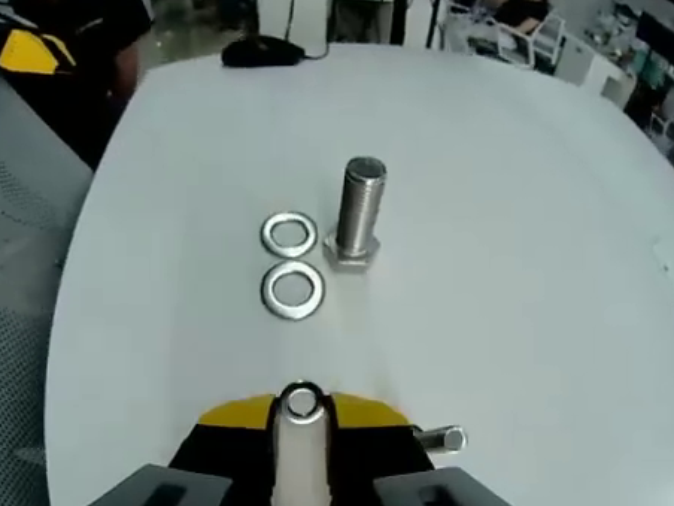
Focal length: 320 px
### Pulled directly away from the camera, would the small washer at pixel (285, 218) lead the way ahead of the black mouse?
no

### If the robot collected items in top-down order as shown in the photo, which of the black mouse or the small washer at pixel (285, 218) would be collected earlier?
the black mouse

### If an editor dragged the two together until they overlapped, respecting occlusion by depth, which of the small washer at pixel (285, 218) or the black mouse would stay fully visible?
the small washer

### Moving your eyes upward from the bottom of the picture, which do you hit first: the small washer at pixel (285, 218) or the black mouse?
the small washer

